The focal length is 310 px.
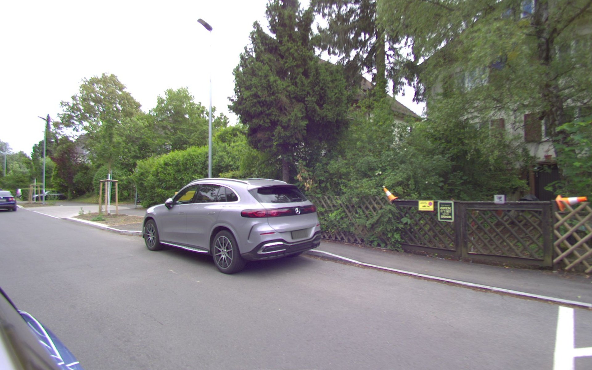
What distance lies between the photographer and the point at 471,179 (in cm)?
1078

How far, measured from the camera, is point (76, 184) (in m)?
34.7

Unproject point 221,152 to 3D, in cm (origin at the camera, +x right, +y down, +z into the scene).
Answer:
(-389, -174, 1720)

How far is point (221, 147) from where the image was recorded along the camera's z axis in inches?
674

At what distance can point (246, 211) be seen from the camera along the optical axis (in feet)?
16.7

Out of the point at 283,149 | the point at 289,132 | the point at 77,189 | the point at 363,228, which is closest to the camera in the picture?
the point at 363,228

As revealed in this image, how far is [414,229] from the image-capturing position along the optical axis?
22.7 feet

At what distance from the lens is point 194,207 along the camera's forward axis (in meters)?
6.03

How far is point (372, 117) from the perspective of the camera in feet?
29.8

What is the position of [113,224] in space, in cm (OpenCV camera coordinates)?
(-716, 159, 1239)

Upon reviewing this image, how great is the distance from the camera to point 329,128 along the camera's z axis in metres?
8.63

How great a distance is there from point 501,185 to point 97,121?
38.1 meters

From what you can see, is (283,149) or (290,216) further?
(283,149)

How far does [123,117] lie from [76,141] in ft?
21.0

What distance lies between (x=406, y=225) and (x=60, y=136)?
1543 inches

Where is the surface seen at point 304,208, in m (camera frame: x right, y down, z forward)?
(0.24, 0.43, 5.48)

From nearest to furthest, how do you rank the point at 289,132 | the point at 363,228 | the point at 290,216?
the point at 290,216
the point at 363,228
the point at 289,132

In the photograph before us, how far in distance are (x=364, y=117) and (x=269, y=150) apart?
11.1 ft

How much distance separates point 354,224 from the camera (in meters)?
7.42

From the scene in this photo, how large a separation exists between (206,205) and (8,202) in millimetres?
22721

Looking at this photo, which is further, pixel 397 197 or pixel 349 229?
pixel 349 229

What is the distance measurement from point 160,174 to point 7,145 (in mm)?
71876

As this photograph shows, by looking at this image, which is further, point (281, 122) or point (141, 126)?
point (141, 126)
